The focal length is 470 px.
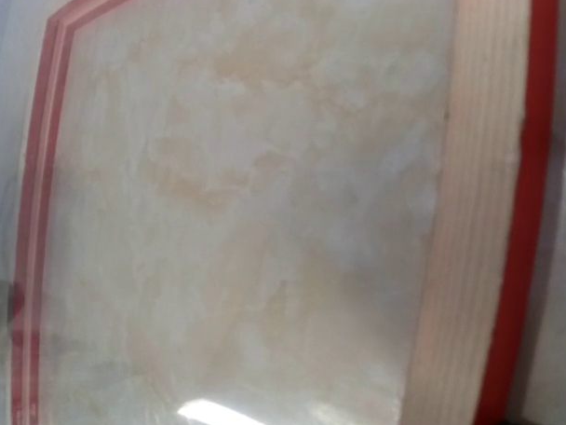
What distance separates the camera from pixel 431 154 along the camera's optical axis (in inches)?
4.45

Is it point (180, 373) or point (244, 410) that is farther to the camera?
point (180, 373)

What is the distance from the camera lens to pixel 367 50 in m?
0.129

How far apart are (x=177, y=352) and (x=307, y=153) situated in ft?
0.330

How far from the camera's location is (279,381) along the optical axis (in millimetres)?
145

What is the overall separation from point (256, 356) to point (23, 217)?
300 mm

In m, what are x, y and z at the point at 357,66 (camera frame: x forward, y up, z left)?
(0.131, 0.041, -0.021)

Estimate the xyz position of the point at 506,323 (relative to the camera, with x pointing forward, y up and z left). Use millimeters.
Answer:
(91, -23, -46)

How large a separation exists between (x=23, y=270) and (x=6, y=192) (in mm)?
110

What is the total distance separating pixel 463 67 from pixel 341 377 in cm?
8.7

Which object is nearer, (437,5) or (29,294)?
(437,5)

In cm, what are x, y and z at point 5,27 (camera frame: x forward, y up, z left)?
(52.1, 23.2, 34.9)

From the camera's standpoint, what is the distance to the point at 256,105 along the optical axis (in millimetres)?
161

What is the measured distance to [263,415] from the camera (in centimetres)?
14.8

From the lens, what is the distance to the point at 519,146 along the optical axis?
0.089 m

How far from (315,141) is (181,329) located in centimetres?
9.5

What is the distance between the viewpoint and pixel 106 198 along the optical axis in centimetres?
24.5

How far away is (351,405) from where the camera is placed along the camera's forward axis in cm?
12.4

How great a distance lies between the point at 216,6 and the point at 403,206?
12.0cm

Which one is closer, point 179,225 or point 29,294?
point 179,225

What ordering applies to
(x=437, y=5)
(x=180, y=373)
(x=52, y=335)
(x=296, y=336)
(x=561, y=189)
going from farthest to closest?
1. (x=52, y=335)
2. (x=180, y=373)
3. (x=296, y=336)
4. (x=437, y=5)
5. (x=561, y=189)

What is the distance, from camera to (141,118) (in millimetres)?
223

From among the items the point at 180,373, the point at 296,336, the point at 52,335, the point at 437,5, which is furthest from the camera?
the point at 52,335
